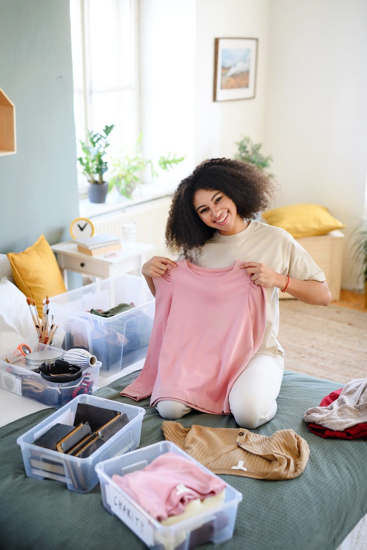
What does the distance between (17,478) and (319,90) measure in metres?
3.48

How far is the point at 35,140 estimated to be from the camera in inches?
112

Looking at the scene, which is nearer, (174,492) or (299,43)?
(174,492)

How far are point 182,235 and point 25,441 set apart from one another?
3.00 ft

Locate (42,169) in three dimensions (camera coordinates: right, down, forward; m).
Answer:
(-0.74, -0.55, 2.93)

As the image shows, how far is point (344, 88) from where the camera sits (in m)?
3.97

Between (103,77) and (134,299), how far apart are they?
1.72 meters

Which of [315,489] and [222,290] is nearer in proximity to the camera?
[315,489]

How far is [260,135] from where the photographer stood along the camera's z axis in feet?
14.6

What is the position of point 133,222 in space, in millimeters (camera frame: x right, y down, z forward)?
(-287, -300, 3174)

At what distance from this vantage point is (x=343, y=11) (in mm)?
3844

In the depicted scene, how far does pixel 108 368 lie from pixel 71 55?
5.50ft

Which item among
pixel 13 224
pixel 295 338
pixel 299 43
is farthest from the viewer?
pixel 299 43

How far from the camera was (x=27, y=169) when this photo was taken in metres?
2.85

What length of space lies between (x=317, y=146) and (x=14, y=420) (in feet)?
10.3

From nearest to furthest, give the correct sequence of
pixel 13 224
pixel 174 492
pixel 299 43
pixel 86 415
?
pixel 174 492 < pixel 86 415 < pixel 13 224 < pixel 299 43

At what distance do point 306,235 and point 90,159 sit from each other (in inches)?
61.3

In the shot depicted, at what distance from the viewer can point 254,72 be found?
420 cm

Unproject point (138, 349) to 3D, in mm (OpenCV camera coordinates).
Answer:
(-197, 325, 2426)

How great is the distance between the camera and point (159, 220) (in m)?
3.88

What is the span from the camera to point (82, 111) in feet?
11.8

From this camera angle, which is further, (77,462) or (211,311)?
(211,311)

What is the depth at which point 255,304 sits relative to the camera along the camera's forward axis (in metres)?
2.01
